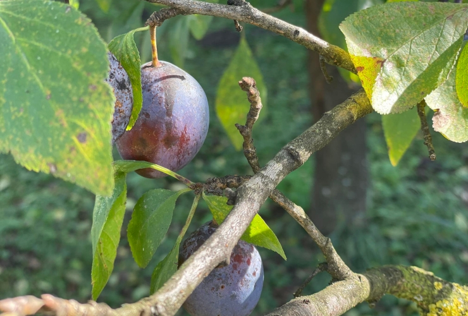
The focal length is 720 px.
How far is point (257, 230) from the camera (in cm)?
24.4
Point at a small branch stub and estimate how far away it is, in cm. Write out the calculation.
Position in the image: (425, 130)
Endpoints: (420, 102), (432, 160)
Size in the image = √((432 − 420)² + (160 − 102)²) = 59 px
Real size ≈ 2.2 cm
Depth = focal length × real size ÷ size in the image = 720 × 2.2 ÷ 59 = 26.8 cm
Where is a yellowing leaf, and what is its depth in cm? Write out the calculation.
Position in the image: (234, 95)
Endpoints: (234, 146), (245, 40)
Size in the image = √((245 − 234)² + (146 − 40)²) = 107 px
Real size ≈ 6.0 cm
Depth = focal length × real size ÷ size in the image = 720 × 6.0 ÷ 107 = 40.4 cm
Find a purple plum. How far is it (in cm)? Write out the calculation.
Position in the image: (167, 121)
Endpoints: (153, 177), (179, 69)
Size in the image = √((179 − 153)² + (177 − 69)²) = 111 px
Real size ≈ 4.1 cm
Depth = focal length × real size ÷ size in the image = 720 × 4.1 ÷ 111 = 26.6 cm
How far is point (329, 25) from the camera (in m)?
0.40
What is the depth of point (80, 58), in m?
0.19
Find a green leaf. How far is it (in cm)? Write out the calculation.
Position in the image: (106, 233)
Endpoints: (95, 299), (117, 172)
Size in the image = √((117 − 95)² + (299 − 172)²) = 129 px
Real size ≈ 4.4 cm
Depth = focal length × real size ÷ size in the image = 720 × 4.4 ÷ 129 = 24.6 cm
